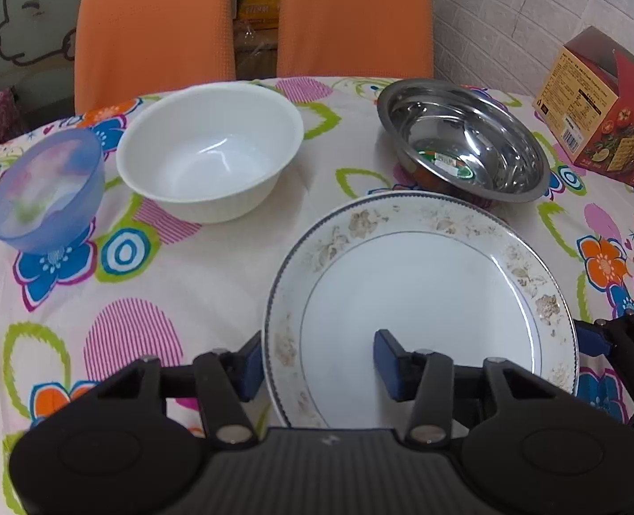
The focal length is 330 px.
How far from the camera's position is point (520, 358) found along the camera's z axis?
0.529 feet

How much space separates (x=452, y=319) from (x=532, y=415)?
119 mm

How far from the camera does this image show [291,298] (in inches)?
6.12

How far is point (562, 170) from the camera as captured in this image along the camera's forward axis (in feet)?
0.949

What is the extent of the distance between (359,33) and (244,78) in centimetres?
36.7

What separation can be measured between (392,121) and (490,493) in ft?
0.777

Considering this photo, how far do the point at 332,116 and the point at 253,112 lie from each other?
0.288 ft

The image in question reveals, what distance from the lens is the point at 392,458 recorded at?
5.3cm

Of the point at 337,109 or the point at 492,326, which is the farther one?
the point at 337,109

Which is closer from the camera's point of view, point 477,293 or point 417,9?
point 477,293

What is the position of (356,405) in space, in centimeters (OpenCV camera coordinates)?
(1.8, 7.2, 14.9)

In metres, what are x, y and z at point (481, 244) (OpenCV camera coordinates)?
(0.100, -0.008, 0.184)

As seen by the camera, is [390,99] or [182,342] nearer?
[182,342]

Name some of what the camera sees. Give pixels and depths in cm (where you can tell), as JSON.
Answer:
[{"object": "desk", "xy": [158, 300], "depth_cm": 17.4}, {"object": "plate", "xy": [420, 300], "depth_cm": 17.6}, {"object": "translucent blue bowl", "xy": [47, 189]}, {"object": "white bowl", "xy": [209, 151], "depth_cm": 23.0}]

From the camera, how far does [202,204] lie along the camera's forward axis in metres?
0.164

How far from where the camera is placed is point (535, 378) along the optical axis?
75 millimetres

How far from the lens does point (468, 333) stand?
0.550ft

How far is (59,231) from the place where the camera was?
159mm
